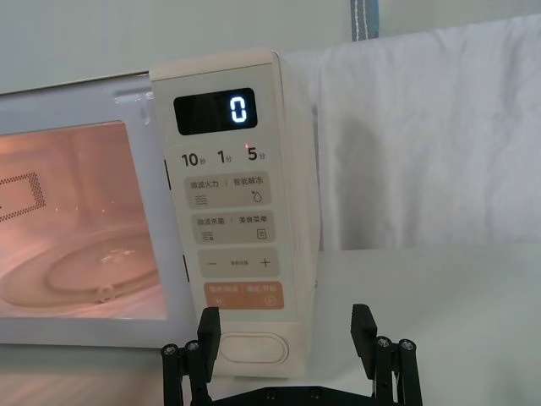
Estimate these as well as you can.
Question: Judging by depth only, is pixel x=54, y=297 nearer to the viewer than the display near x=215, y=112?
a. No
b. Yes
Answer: a

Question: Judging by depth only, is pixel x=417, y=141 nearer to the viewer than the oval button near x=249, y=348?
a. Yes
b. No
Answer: b

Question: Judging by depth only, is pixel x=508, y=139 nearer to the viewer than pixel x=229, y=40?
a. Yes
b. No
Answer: a

